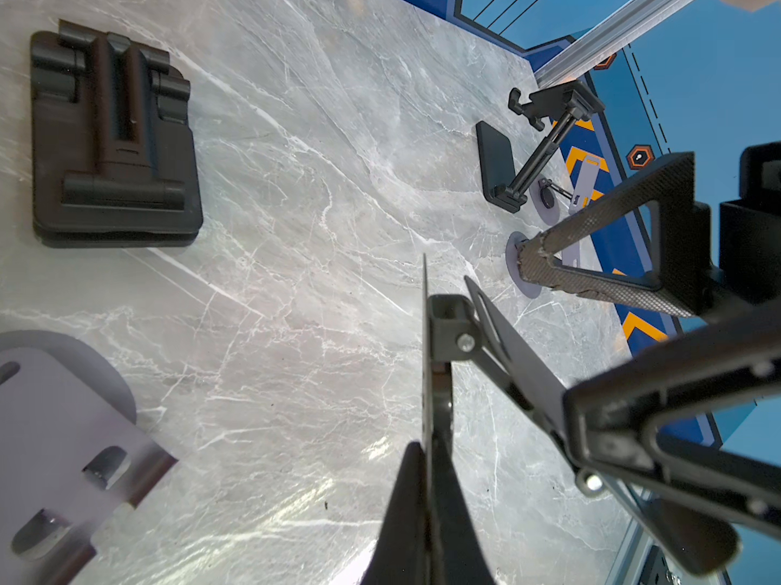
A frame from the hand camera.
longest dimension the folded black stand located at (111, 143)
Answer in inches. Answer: Approx. 4.4 in
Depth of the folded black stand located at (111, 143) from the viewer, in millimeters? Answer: Approx. 183 mm
